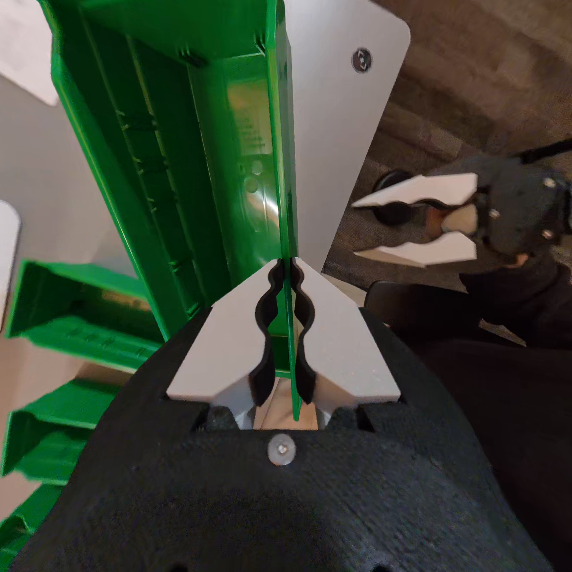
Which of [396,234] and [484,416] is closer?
[484,416]

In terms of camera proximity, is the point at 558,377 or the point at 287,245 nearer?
the point at 287,245

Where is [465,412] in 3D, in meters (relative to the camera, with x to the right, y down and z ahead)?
(0.250, 0.176, 0.335)

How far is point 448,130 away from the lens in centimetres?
112.2

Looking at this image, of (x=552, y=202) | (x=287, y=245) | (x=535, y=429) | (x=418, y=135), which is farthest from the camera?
(x=418, y=135)

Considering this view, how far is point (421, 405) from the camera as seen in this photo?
0.06 meters

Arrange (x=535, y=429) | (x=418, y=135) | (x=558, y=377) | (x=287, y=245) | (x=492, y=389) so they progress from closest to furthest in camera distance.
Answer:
(x=287, y=245) < (x=535, y=429) < (x=558, y=377) < (x=492, y=389) < (x=418, y=135)

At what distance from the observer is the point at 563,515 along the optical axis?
22.2 centimetres

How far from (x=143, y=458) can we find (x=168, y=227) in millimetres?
161

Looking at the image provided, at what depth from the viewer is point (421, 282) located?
124.7 centimetres

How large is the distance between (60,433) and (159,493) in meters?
0.54

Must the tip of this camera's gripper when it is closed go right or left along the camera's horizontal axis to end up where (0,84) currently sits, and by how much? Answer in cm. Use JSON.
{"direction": "left", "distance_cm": 39.4}

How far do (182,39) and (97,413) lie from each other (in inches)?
17.80

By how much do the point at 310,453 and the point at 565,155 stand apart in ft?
6.38

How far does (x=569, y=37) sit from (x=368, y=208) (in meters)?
1.85

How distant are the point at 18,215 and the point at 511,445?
28.64 inches

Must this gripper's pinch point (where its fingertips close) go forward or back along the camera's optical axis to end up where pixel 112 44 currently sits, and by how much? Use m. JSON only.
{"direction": "back", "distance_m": 0.022}

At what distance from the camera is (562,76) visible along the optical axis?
1135 mm

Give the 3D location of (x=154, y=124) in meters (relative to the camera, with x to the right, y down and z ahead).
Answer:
(-0.087, -0.107, 0.159)

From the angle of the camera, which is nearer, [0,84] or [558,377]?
[558,377]

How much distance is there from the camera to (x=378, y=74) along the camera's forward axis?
1.262 feet

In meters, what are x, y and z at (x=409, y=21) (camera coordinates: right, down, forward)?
(0.522, -1.122, 1.017)

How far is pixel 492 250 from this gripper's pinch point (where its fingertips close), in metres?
0.19

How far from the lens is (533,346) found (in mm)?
376

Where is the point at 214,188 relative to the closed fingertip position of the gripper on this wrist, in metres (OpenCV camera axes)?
(-0.063, -0.072, 0.059)

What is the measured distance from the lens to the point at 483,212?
0.21m

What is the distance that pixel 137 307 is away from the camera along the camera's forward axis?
0.41m
